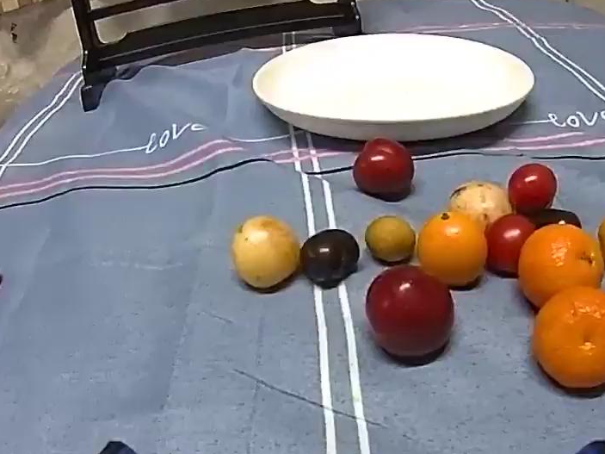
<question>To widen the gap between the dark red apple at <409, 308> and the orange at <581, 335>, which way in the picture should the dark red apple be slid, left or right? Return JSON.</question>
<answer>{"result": "left"}</answer>
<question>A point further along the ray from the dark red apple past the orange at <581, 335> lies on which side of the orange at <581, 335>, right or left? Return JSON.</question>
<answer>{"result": "right"}</answer>
